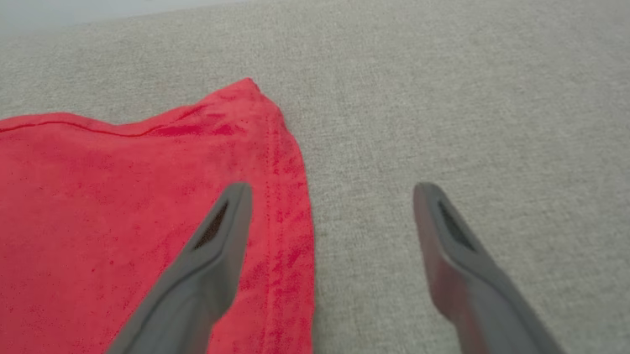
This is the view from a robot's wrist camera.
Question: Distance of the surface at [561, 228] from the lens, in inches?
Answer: Maybe 6.3in.

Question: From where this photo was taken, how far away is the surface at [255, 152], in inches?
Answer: Depth: 7.5in.

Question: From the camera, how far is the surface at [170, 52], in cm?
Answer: Around 28.5cm.

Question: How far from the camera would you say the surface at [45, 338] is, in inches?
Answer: The camera is 5.8in from the surface at [45, 338].

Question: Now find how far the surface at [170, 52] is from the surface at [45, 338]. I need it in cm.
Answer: Best guess: 19.9cm.

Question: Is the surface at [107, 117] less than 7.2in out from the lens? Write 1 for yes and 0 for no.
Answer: 0

